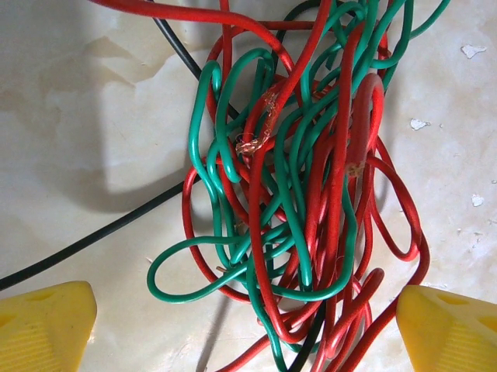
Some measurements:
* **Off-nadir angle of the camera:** 17 degrees
